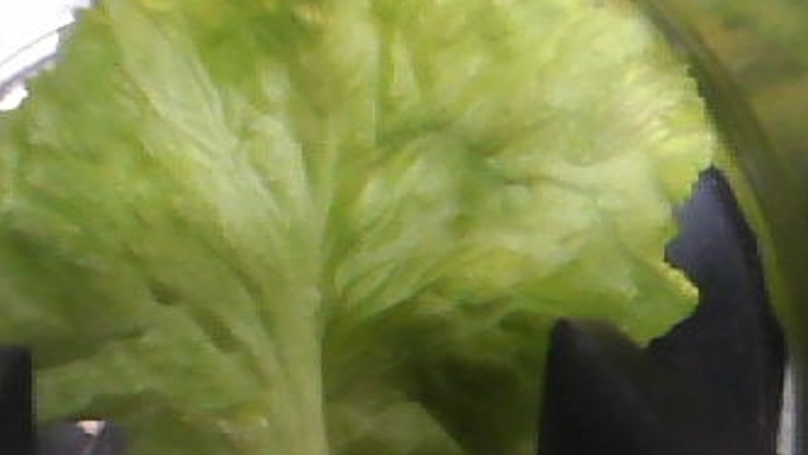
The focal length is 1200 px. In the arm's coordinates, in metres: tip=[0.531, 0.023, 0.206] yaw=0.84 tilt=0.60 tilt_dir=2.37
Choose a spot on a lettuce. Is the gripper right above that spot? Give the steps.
Lettuce: pixel (344, 137)
Going straight down, the gripper lands at: (281, 405)
Error right in the picture ~ 0.006 m
Error up in the picture ~ 0.027 m
Picture right, in the arm's axes = (cos(yaw), sin(yaw)) = (cos(0.84), sin(0.84)) = (0.667, 0.745)
Picture up, in the arm's axes = (-sin(yaw), cos(yaw)) = (-0.745, 0.667)
Move = error right * picture right + error up * picture up = 0.006 * (0.667, 0.745) + 0.027 * (-0.745, 0.667) = (-0.016, 0.022) m
New position = tip + move = (0.531, 0.023) + (-0.016, 0.022) = (0.515, 0.045) m
Distance to move = sqrt((-0.016)**2 + 0.022**2) = 0.027 m
Lined up (within 0.02 m)? 0.027 >= 0.02, so no
